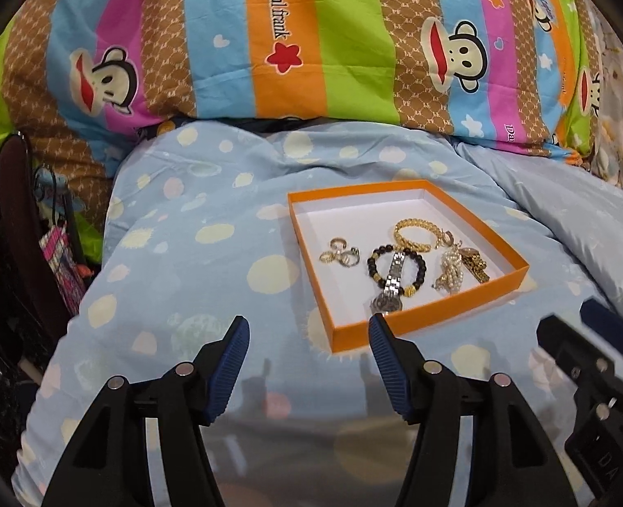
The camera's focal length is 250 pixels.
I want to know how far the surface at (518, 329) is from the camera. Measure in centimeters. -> 16 centimeters.
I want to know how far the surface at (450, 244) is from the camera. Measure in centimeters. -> 25 centimeters.
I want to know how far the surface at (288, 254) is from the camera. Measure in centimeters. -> 26 centimeters.
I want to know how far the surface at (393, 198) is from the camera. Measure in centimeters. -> 34 centimeters.
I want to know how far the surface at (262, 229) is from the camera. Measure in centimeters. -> 30 centimeters.
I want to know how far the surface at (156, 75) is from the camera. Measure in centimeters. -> 35 centimeters.
